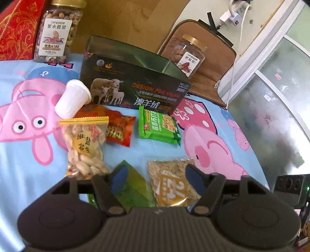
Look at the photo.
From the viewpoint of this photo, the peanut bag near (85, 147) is 136mm away.
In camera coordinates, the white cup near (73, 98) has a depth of 163mm.
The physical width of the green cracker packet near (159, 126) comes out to 71mm.
